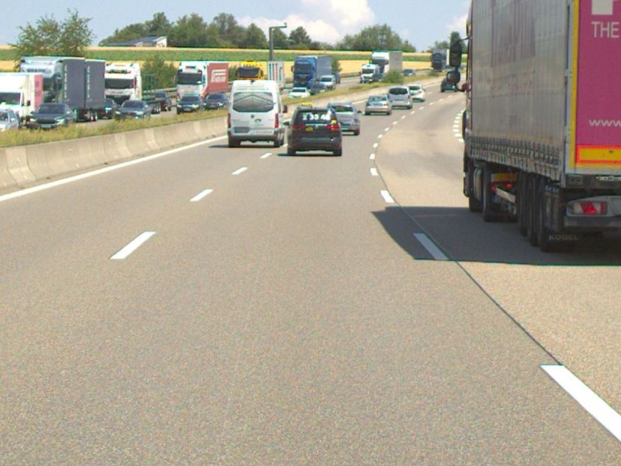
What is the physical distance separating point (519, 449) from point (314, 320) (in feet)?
24.5

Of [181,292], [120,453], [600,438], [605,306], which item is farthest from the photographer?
[181,292]

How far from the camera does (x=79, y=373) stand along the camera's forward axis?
15387 millimetres

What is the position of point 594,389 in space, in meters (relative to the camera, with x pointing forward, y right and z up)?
(14.57, 1.64, -0.90)

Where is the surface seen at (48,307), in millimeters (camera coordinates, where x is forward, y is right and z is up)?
(20372, -2122, -601)

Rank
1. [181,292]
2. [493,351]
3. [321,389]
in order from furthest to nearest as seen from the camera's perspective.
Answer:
[181,292]
[493,351]
[321,389]

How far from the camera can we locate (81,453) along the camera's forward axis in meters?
11.6

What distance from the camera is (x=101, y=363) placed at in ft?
52.3

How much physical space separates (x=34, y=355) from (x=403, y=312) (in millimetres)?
4678

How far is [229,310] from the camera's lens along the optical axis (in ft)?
66.8

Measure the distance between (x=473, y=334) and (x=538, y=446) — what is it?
20.4 feet

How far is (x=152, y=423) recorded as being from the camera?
42.4 feet

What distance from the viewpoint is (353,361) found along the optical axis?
16184mm

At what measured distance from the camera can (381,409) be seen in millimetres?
13497

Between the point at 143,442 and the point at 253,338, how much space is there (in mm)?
5745

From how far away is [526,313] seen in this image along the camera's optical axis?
20231 millimetres

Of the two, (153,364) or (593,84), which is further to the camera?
(593,84)

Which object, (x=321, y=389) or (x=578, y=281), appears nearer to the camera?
(x=321, y=389)

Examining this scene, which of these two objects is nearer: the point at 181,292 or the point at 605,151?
the point at 181,292

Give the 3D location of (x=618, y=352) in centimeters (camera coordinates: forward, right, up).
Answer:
(1707, 208, -80)

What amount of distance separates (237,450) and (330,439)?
658mm

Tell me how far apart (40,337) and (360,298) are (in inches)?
180

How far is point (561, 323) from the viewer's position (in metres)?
19.4
